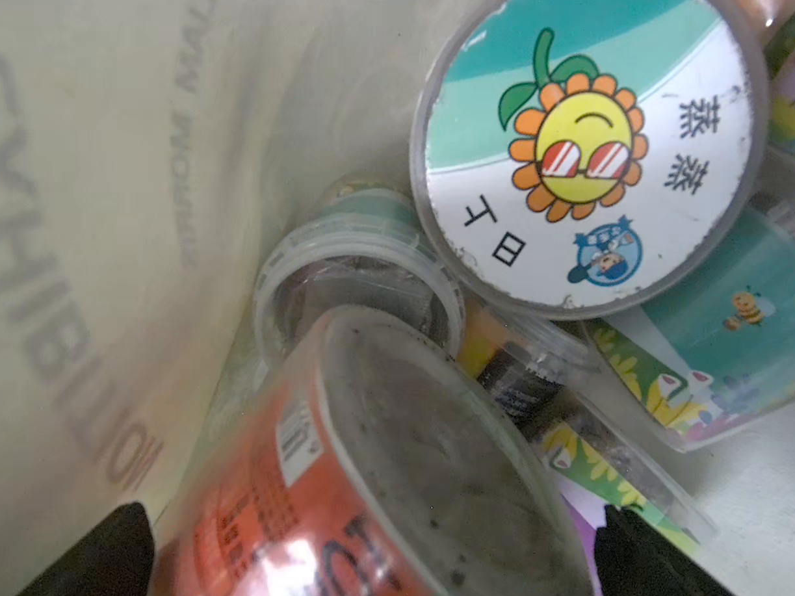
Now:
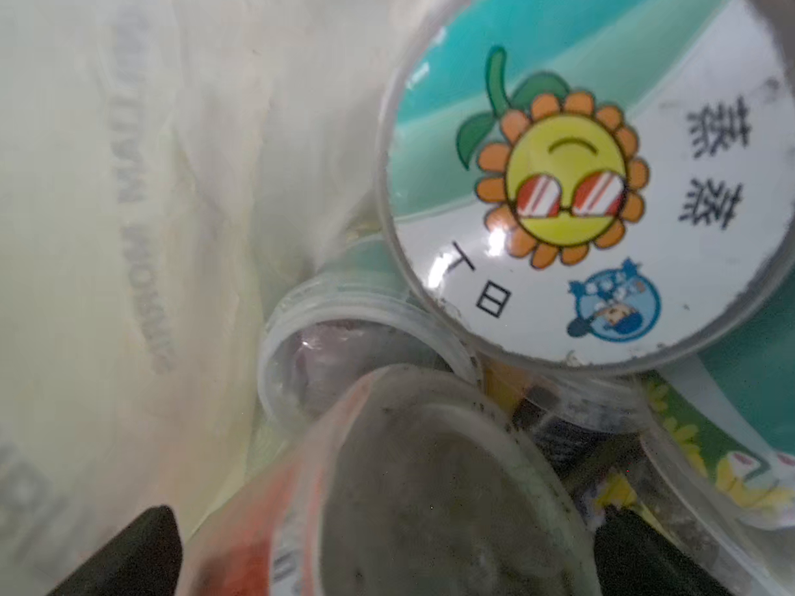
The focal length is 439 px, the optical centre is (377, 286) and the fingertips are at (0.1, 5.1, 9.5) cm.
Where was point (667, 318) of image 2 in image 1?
[645, 265]
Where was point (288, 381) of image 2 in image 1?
[280, 316]
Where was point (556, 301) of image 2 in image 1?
[563, 251]
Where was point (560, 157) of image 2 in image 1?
[583, 127]
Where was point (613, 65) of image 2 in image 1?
[634, 59]
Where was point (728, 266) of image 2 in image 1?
[692, 223]
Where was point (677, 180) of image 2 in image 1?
[666, 154]
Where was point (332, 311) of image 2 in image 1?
[346, 248]
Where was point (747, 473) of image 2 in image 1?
[671, 392]
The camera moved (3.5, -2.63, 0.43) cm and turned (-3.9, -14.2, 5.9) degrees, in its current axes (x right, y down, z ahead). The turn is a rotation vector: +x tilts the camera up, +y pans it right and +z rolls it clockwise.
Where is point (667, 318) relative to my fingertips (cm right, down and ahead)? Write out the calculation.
Same point in image 1: (645, 265)
Lens distortion: small
Corrected for the turn = (645, 265) rotated by (3.9, 14.2, -5.9) degrees = (822, 186)
Parallax in x = 822 - 667 = 155 px
Pixels from centre = 822 - 377 = 445 px
Depth = (focal length · move right - pixels from centre · move ahead) / parallax = (439 · 3.5 - 445 · 0.43) / 155 = (1536.5 - 191.35) / 155 = 1345.15 / 155 = 8.7 cm
Right of the camera = (x - centre x) · depth / focal length = (667 - 377) · 8.7 / 439 = 5.7 cm
Down from the camera = (y - centre y) · depth / focal length = (318 - 286) · 8.7 / 439 = 0.6 cm
Offset = (right, down, depth) - fingertips = (5.7, 0.6, 8.7) - (0.1, 5.1, 9.5) = (5.6, -4.5, -0.8) cm
Would the fingertips close on that exact spot? no
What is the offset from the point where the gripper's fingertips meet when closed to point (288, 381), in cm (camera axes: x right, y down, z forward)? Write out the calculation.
Same point in image 1: (280, 316)
Lens distortion: small
Corrected for the turn = (280, 316) rotated by (3.9, 14.2, -5.9) degrees = (392, 290)
Parallax in x = 392 - 288 = 104 px
Pixels from centre = 392 - 377 = 15 px
Depth = (focal length · move right - pixels from centre · move ahead) / parallax = (439 · 3.5 - 15 · 0.43) / 104 = (1536.5 - 6.45) / 104 = 1530.05 / 104 = 14.7 cm
Right of the camera ≈ -3.0 cm
Down from the camera ≈ 3.0 cm
Offset = (right, down, depth) - fingertips = (-3.0, 3.0, 14.7) - (0.1, 5.1, 9.5) = (-3.1, -2.1, 5.2) cm
Would the fingertips close on that exact spot? no
